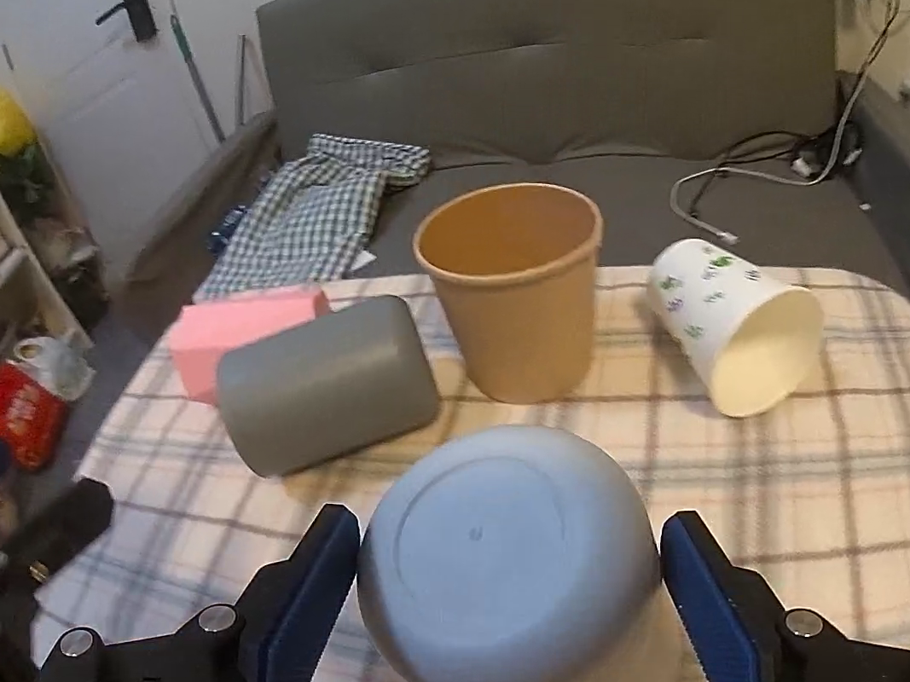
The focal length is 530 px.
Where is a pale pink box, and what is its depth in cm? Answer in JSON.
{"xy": [211, 329], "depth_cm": 28.0}
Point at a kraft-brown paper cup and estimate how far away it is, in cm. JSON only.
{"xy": [509, 256], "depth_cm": 29.1}
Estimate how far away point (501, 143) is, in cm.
95.4
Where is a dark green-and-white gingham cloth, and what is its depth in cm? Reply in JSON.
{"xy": [310, 221], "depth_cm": 82.9}
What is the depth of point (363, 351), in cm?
23.7
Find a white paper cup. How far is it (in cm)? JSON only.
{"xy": [708, 306], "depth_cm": 23.2}
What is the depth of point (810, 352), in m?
0.243
